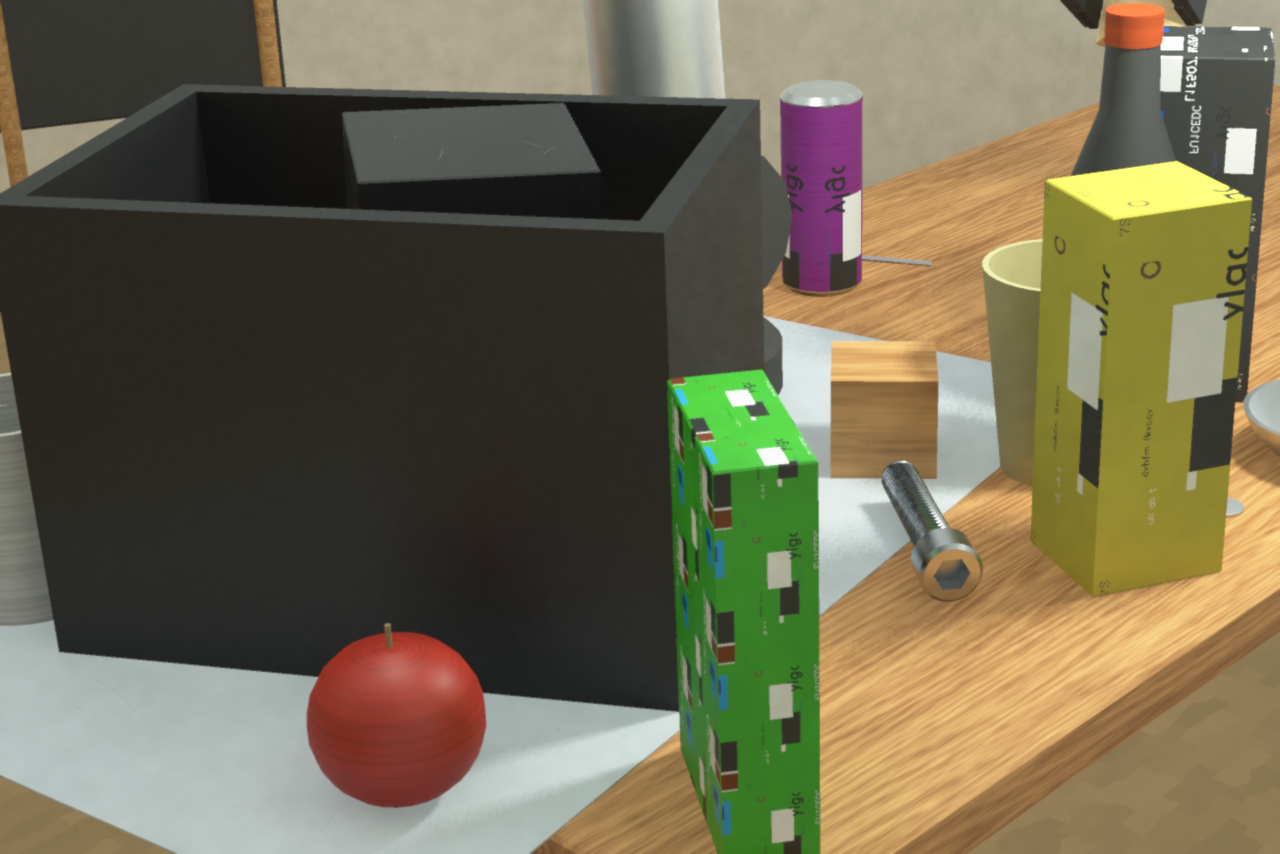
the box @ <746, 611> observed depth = 0.77 m
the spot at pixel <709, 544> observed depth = 0.77 m
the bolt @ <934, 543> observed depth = 0.99 m
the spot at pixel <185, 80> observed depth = 3.09 m
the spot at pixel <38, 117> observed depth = 3.04 m
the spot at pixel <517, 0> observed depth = 4.27 m
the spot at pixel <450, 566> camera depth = 0.92 m
